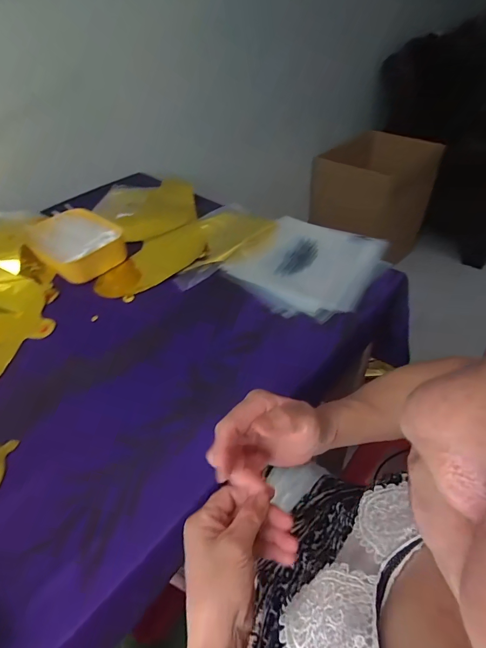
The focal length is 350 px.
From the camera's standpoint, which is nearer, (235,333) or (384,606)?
(384,606)

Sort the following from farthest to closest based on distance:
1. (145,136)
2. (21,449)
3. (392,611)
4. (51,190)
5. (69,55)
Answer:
(51,190) > (145,136) > (69,55) > (21,449) > (392,611)

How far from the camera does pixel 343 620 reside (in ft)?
0.756

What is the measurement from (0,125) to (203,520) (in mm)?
793

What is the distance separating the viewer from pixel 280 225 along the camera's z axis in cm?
71.4

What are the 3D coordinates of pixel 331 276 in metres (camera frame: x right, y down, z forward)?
(0.158, -0.084, 0.626)

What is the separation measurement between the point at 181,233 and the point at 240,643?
657 millimetres

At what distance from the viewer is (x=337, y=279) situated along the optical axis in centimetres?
62.0

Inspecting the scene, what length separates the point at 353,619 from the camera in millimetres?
228

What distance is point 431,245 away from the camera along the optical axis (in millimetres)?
2326

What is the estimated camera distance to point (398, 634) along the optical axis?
0.204 metres

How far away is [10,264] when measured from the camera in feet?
2.212

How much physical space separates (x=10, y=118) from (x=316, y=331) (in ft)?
2.277

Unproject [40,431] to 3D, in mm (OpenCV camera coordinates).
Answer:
(-255, 135, 442)

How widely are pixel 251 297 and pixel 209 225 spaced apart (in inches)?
9.51

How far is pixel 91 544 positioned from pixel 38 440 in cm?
14.6

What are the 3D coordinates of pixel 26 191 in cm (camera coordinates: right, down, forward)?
(-49.1, -30.0, 79.5)

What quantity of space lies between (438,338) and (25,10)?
2.463 meters

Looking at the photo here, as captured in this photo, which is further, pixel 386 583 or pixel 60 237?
pixel 60 237

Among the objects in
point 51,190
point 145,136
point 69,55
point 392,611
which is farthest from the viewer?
point 51,190

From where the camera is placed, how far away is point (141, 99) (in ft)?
1.894

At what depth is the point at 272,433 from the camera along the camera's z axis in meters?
0.276

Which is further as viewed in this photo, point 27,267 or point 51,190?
point 51,190
